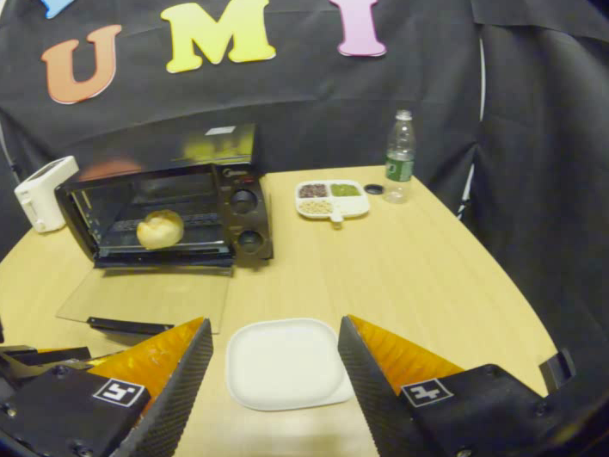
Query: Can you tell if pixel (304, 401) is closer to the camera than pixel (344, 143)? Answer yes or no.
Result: yes
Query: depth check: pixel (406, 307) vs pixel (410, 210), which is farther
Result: Pixel (410, 210) is the more distant one.
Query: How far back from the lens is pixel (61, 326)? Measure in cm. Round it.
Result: The camera is 28 cm from pixel (61, 326).
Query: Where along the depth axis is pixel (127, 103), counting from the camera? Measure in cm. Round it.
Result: The camera is 67 cm from pixel (127, 103).
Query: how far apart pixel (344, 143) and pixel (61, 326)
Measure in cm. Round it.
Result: My estimate is 95 cm.
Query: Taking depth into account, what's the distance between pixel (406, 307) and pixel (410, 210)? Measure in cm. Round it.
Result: approx 28 cm
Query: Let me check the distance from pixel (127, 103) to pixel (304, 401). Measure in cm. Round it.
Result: roughly 98 cm
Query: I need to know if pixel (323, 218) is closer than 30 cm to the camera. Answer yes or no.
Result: no
